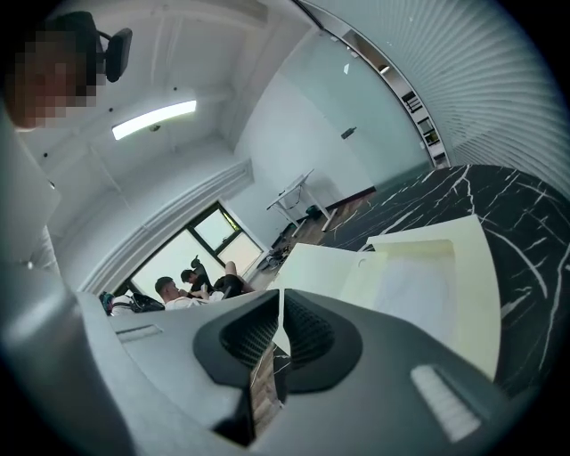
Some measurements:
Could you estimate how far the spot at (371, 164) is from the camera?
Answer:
Estimated at 1.6 m.
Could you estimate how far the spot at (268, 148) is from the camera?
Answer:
Estimated at 2.5 m.
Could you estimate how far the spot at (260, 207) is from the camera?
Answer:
Estimated at 3.4 m.
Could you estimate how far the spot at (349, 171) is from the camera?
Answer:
Estimated at 2.0 m.
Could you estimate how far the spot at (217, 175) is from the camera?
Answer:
Estimated at 2.4 m.
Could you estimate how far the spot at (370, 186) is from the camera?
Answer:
Estimated at 1.9 m.
